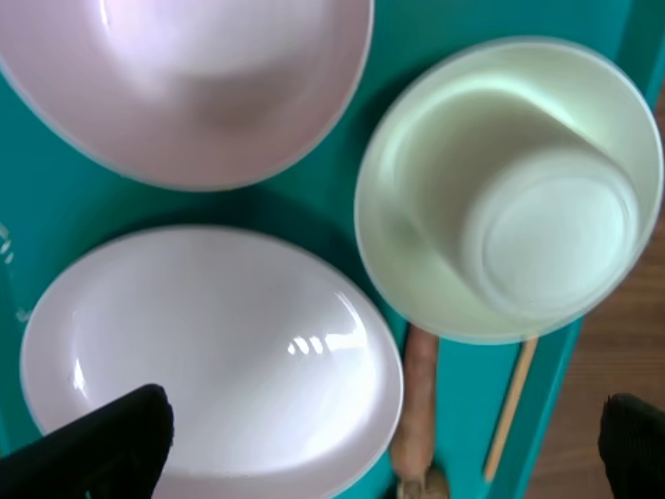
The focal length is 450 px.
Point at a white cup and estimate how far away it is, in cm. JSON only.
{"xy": [520, 201], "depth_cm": 12.7}
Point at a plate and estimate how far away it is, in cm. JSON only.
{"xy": [202, 311], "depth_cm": 22.9}
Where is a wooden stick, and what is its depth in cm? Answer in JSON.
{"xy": [522, 362], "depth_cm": 25.8}
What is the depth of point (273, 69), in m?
0.182
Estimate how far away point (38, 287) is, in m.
0.220
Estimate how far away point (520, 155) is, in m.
0.128
